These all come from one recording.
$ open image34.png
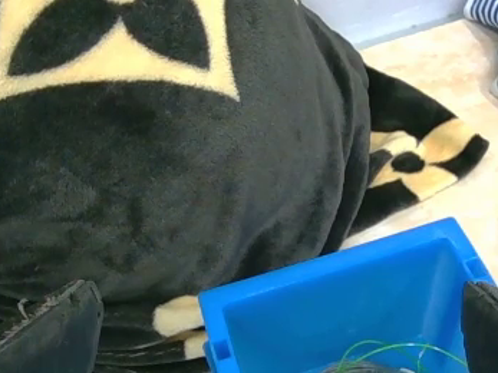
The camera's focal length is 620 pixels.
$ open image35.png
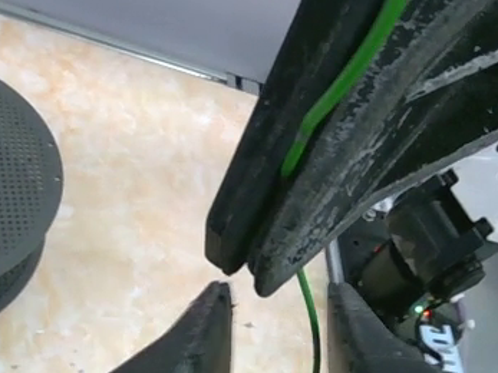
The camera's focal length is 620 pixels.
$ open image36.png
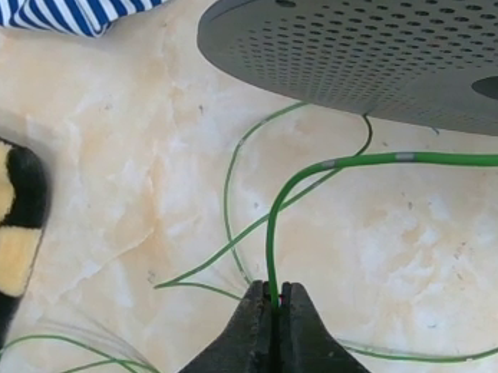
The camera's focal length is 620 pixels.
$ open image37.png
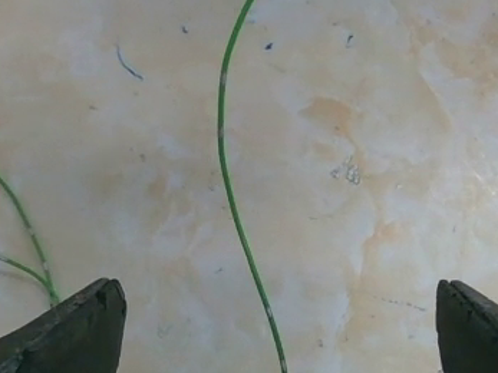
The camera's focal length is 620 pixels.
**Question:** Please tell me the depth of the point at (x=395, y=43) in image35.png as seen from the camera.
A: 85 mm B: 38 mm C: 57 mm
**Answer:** A

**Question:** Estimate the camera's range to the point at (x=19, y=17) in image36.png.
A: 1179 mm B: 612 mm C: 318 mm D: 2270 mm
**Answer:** C

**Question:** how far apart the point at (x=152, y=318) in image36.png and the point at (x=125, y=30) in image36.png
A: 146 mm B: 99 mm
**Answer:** A

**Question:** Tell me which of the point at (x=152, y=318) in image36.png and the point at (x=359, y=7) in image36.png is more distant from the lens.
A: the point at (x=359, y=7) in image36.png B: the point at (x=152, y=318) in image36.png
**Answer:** B

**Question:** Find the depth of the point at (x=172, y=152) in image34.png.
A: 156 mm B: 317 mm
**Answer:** B

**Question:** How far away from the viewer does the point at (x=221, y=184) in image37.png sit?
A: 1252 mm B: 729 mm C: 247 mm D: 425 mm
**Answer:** C

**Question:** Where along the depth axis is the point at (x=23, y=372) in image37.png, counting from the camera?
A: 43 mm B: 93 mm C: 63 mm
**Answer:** B

